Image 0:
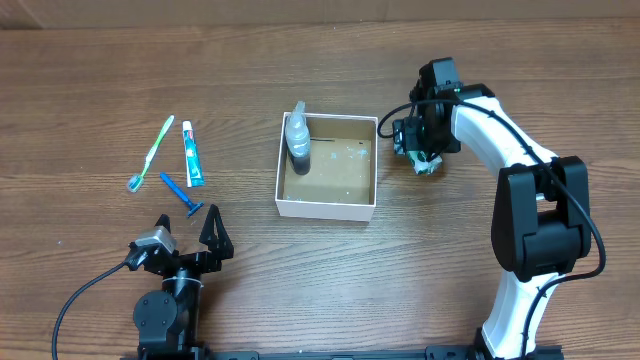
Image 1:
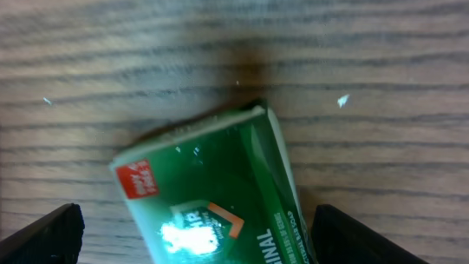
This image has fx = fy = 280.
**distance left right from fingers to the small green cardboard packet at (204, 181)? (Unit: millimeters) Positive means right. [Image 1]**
+3

